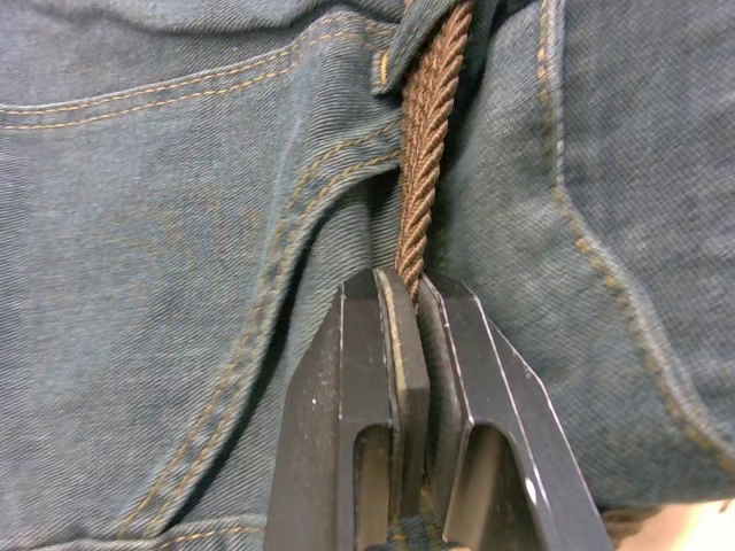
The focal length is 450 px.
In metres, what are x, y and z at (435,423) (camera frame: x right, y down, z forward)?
(0.010, 0.022, 0.065)

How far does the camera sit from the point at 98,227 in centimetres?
12.1

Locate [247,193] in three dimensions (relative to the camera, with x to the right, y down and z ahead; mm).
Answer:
(-30, -20, 114)

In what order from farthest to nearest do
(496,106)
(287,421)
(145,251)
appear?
1. (145,251)
2. (496,106)
3. (287,421)

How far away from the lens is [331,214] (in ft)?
0.32

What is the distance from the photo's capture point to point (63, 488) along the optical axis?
0.343ft

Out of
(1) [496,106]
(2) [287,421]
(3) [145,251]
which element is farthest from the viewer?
(3) [145,251]

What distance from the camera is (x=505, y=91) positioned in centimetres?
8.7

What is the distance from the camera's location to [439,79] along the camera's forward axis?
0.269 feet

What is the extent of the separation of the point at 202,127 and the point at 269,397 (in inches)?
2.89

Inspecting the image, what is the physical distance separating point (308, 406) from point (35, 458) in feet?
0.29

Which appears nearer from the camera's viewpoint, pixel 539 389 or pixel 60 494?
pixel 539 389

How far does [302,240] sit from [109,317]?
56 millimetres

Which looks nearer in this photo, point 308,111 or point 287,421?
point 287,421

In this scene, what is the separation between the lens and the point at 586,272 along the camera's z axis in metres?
0.08

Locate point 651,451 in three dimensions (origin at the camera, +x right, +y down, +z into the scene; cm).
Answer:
(4.4, 2.7, 6.8)

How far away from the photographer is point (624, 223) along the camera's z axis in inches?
3.16

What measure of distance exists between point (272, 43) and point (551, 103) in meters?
0.08

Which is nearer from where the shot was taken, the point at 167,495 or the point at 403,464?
the point at 403,464

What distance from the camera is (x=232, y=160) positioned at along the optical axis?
0.12m

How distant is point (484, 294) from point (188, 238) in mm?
73

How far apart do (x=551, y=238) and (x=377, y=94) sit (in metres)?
0.05

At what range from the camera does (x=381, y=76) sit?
104 millimetres
